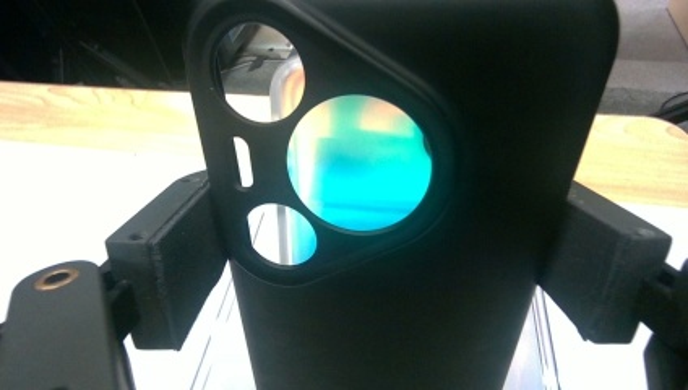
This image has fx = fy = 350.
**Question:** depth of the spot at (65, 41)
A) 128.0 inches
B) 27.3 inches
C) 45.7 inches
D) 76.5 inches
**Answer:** C) 45.7 inches

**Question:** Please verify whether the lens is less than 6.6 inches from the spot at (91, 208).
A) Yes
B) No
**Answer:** B) No

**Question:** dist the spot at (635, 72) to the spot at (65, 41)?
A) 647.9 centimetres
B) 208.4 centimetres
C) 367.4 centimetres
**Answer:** B) 208.4 centimetres

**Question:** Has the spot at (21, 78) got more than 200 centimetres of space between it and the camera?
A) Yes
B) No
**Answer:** B) No

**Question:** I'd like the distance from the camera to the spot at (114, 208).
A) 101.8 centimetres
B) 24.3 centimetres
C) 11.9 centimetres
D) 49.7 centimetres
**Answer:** B) 24.3 centimetres

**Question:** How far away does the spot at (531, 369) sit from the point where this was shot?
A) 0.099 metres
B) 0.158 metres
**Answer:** B) 0.158 metres

